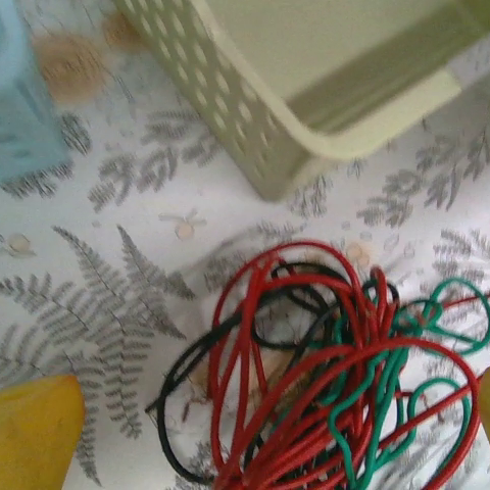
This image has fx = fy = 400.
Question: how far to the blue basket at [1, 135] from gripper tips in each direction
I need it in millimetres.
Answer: 99 mm to the left / 46 mm up / 75 mm forward.

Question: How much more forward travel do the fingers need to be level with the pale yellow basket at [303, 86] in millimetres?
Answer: ~172 mm.

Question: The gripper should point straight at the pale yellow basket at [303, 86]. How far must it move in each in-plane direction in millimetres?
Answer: 16 mm to the right / 55 mm up.

